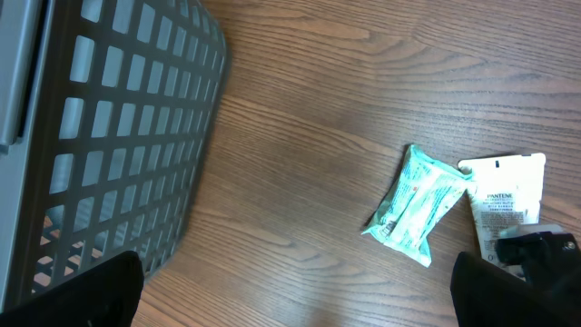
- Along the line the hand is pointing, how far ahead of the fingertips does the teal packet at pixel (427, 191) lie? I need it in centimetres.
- 22cm from the fingertips.
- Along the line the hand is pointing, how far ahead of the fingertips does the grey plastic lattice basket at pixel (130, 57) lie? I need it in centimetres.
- 15cm from the fingertips.
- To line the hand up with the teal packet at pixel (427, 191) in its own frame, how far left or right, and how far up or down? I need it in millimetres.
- To line the gripper up with the teal packet at pixel (427, 191) in its own frame, it should move 157mm to the right and 106mm down.
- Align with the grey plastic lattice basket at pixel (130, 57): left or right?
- It's left for the grey plastic lattice basket at pixel (130, 57).
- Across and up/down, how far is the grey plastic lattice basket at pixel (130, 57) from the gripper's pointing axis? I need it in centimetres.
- In the gripper's own frame, pointing the fingers straight at the grey plastic lattice basket at pixel (130, 57) calls for a shift of 11cm to the left and 5cm up.
